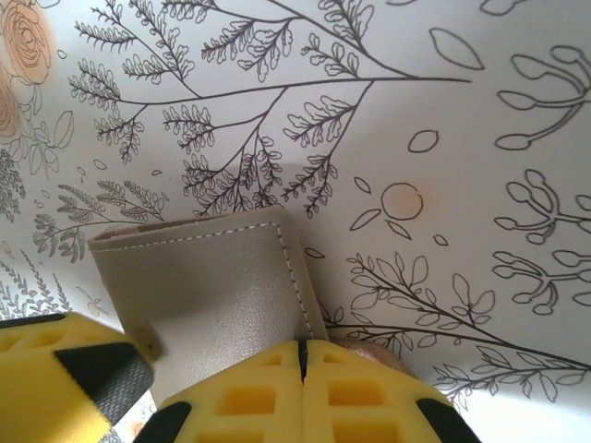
The camera sees pixel column 40, row 348 at a depth of 9.9 cm.
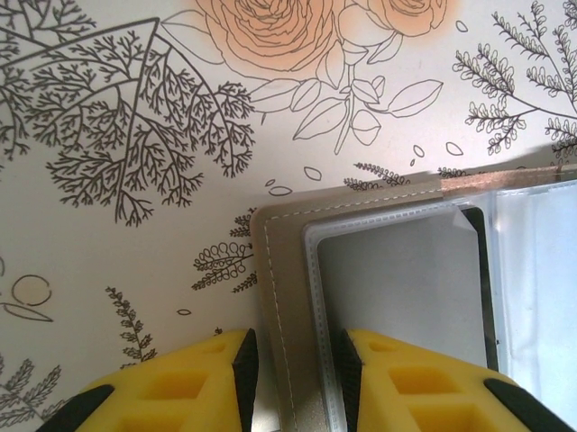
The camera sees pixel column 38, row 100 at a depth of 7.5 cm.
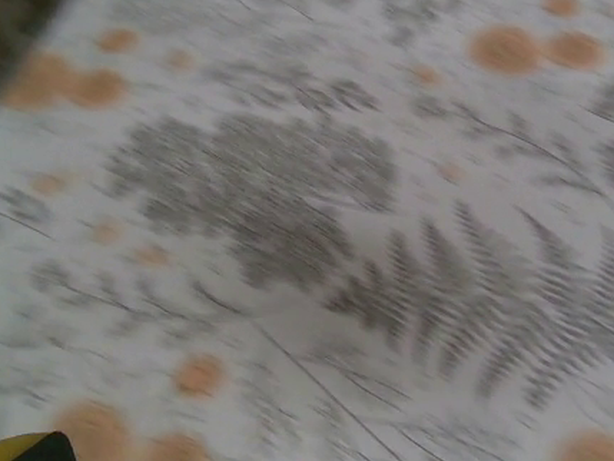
The camera sees pixel column 384, row 59 at a depth of 33.3 cm.
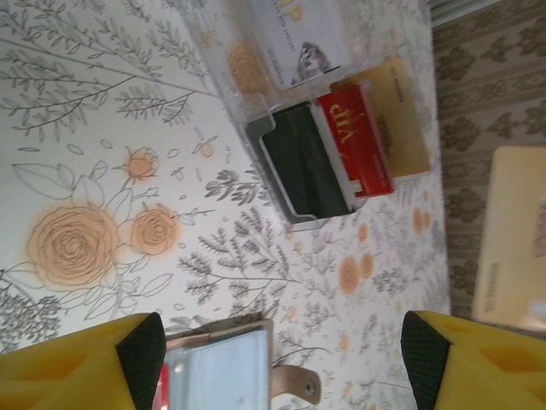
The camera sees pixel column 345, row 96 at a depth of 23.1 cm.
